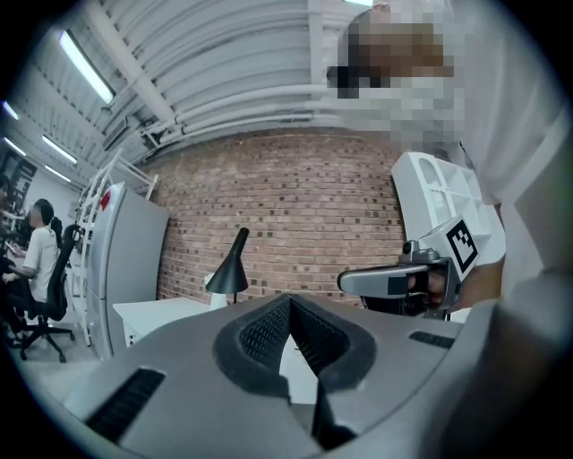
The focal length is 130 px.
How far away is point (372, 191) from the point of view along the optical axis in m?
1.025

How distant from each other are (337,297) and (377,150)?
145.6 cm

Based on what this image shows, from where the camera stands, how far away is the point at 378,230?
931mm

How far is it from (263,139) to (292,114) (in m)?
0.408

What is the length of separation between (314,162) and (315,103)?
2.114 feet

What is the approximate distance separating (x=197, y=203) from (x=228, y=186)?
35.4 cm

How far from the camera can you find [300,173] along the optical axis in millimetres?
1131

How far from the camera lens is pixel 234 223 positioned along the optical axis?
3.449 feet

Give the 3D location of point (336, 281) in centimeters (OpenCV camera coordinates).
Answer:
(33.1, 37.1, 86.4)

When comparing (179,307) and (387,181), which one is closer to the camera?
(179,307)

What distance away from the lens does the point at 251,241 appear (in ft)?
3.268

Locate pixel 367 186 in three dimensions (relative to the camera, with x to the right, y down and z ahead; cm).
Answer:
(68.5, -36.1, 104.3)

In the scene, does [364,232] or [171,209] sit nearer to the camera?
[364,232]

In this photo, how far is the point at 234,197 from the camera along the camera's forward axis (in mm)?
1122

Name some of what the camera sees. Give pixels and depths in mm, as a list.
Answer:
- lamp [230,269]: 433 mm

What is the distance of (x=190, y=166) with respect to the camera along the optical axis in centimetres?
132.3

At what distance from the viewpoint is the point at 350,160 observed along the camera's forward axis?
113.2cm

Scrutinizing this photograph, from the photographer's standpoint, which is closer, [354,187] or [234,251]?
[234,251]
